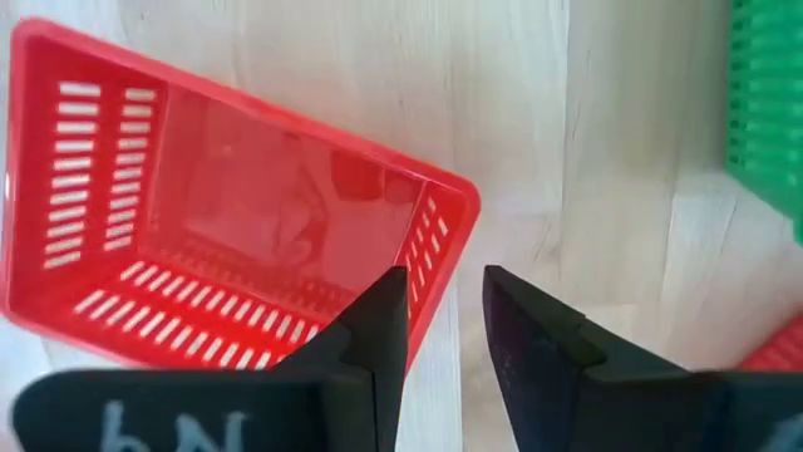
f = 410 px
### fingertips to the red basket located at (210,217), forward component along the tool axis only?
0.077 meters

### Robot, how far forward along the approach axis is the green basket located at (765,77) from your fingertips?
0.052 meters

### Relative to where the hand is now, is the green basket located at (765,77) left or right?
Right

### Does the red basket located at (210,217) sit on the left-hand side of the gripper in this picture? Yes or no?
Yes

